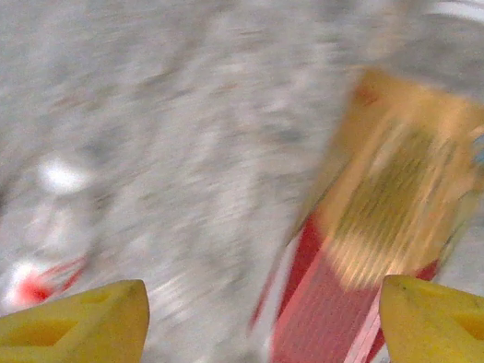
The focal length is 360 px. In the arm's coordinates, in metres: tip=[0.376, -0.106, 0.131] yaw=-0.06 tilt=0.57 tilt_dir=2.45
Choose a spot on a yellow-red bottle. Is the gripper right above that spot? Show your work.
Yellow-red bottle: pixel (396, 204)
Where the gripper would land: (329, 231)
Error right in the picture ≈ 0.025 m
Error up in the picture ≈ 0.012 m
Picture right, in the arm's axes = (cos(yaw), sin(yaw)) = (cos(-0.06), sin(-0.06)) = (0.998, -0.060)
Picture up, in the arm's axes = (-sin(yaw), cos(yaw)) = (0.060, 0.998)
Move = error right × picture right + error up × picture up = 0.025 × (0.998, -0.060) + 0.012 × (0.060, 0.998) = (0.026, 0.010) m
Goal = tip + move = (0.376, -0.106) + (0.026, 0.010) = (0.402, -0.096) m
Length of the move = √(0.026² + 0.010²) = 0.028 m
Lined up (within 0.02 m)? 0.028 ≥ 0.02, so no
